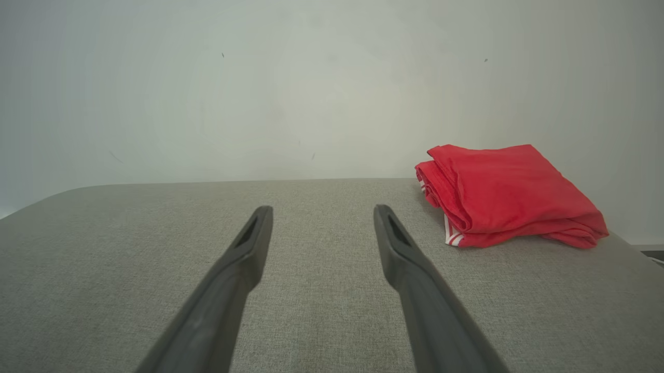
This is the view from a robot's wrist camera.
In the actual world, the garment at [506, 194] is how far from point [165, 159]? (in cm) Round it. Leave out the unit.
=> 76
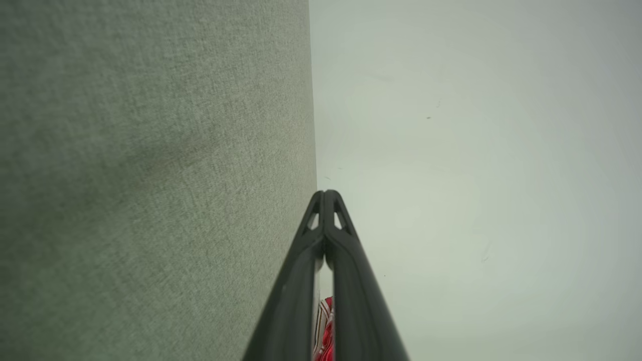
In the actual world, point [443, 88] is how far from point [412, 182]? (in cm) Round it. Leave out the unit.
=> 17
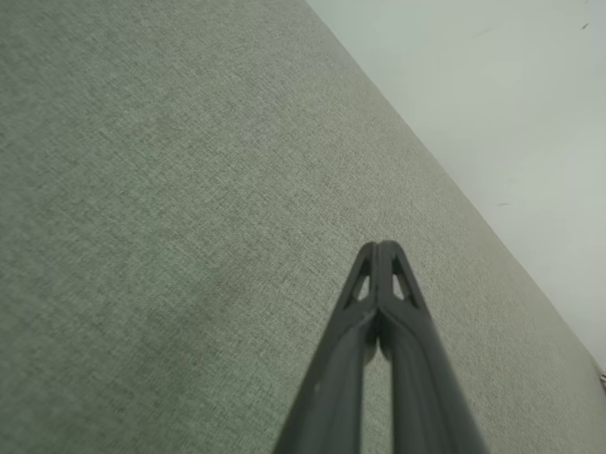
In the actual world, point [562, 182] is how far from point [193, 398]? (in cm) Round it. Leave out the unit.
=> 64
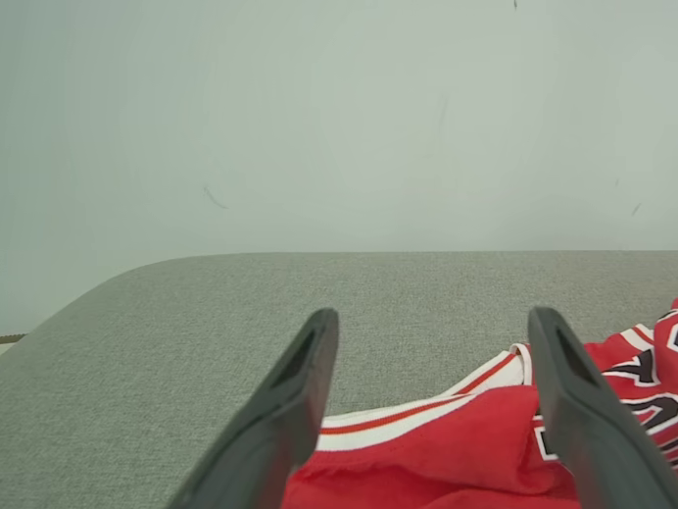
In the actual world, point [378, 333] is how far from point [545, 45]? (in cm) Round it. Leave out the unit.
=> 42
